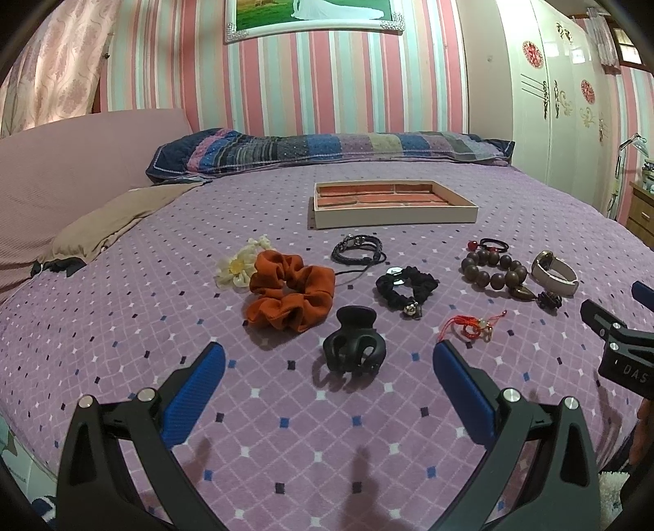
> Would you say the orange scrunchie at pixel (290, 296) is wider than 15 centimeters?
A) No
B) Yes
A
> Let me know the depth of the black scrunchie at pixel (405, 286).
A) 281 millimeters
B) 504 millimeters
A
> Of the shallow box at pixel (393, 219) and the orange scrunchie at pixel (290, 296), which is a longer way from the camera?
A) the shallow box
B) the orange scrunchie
A
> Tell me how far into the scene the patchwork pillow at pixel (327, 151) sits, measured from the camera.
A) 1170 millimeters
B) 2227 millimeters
A
